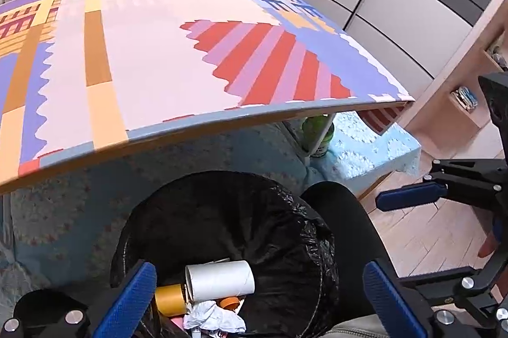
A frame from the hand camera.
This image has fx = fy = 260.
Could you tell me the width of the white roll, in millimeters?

About 54 mm

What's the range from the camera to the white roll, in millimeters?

About 357 mm

